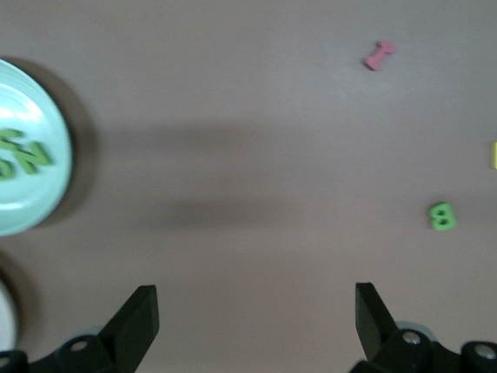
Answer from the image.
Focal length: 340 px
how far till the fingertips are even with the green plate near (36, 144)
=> 8.8in forward.
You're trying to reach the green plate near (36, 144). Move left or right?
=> That's left.
